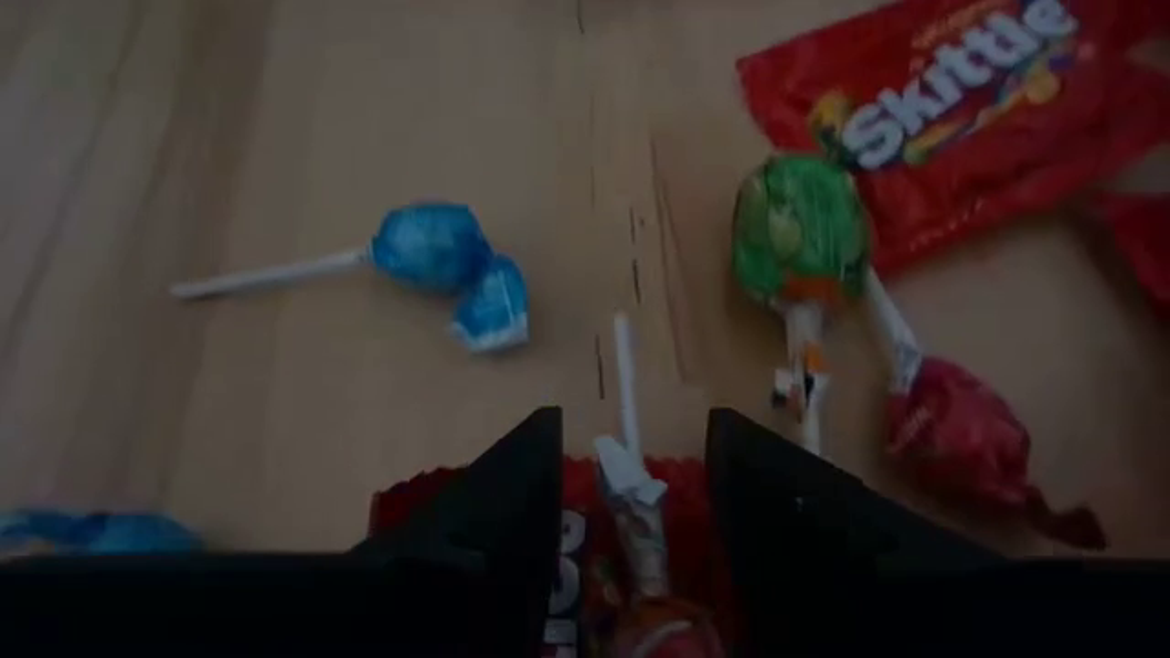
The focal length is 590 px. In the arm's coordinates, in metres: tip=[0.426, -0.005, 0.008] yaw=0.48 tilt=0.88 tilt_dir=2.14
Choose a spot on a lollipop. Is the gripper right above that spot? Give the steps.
Lollipop: pixel (638, 613)
Going straight down, the gripper lands at: (645, 450)
Offset right in the image ≈ -0.002 m
Offset up in the image ≈ -0.030 m
Image right, in the arm's axes = (cos(yaw), sin(yaw)) = (cos(0.48), sin(0.48)) = (0.887, 0.462)
Image up, in the arm's axes = (-sin(yaw), cos(yaw)) = (-0.462, 0.887)
Move = offset right · image right + offset up · image up = -0.002 · (0.887, 0.462) + (-0.030) · (-0.462, 0.887) = (0.012, -0.028) m
Target = tip + move = (0.426, -0.005) + (0.012, -0.028) = (0.438, -0.033) m
Length of the move = √(0.012² + (-0.028)²) = 0.030 m
Lined up (within 0.02 m)? 0.030 ≥ 0.02, so no
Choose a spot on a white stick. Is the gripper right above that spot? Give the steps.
White stick: pixel (627, 395)
Going straight down, the gripper lands at: (645, 450)
Offset right in the image ≈ -0.003 m
Offset up in the image ≈ 0.012 m
Image right, in the arm's axes = (cos(yaw), sin(yaw)) = (cos(0.48), sin(0.48)) = (0.887, 0.462)
Image up, in the arm's axes = (-sin(yaw), cos(yaw)) = (-0.462, 0.887)
Move = offset right · image right + offset up · image up = -0.003 · (0.887, 0.462) + 0.012 · (-0.462, 0.887) = (-0.008, 0.009) m
Target = tip + move = (0.426, -0.005) + (-0.008, 0.009) = (0.418, 0.004) m
Length of the move = √((-0.008)² + 0.009²) = 0.012 m
Lined up (within 0.02 m)? 0.012 < 0.02, so yes
